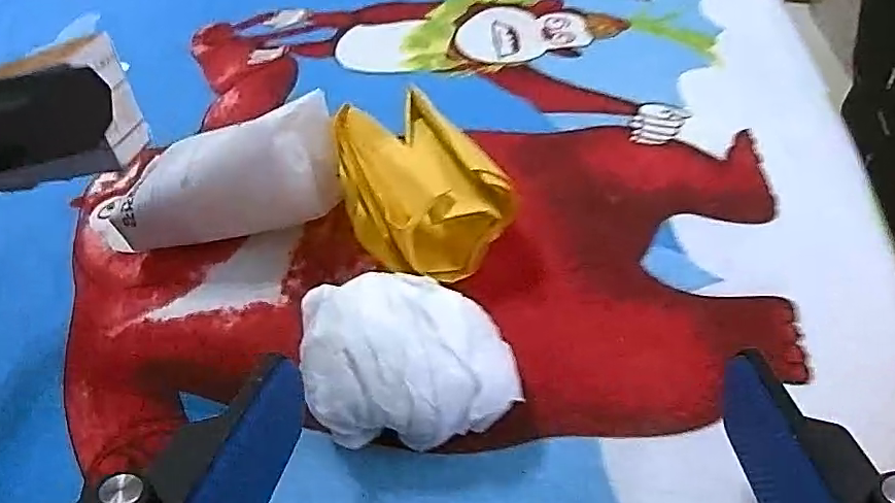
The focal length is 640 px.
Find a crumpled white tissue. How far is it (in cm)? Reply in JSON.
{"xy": [408, 364], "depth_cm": 12.6}
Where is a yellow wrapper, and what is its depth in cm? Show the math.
Location: (423, 199)
Endpoints: (357, 242), (464, 134)
Span in the image = sqrt((464 - 357)^2 + (242 - 134)^2) = 152 px
Real span ≈ 4.0 cm
Distance from the camera = focal length * real span / span in the image = 640 * 4.0 / 152 = 16.8 cm
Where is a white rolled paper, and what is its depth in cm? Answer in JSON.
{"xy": [233, 189], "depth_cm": 16.5}
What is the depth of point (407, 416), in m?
0.125
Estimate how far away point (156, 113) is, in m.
0.234
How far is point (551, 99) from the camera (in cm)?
22.3
